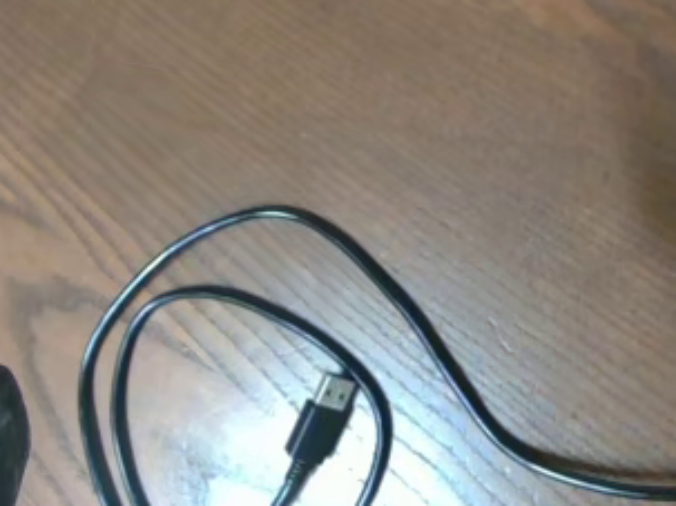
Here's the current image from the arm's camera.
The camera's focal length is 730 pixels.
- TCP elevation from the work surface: 16.9 centimeters.
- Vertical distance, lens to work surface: 26.4 centimeters.
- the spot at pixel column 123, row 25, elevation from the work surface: 0.0 centimeters.
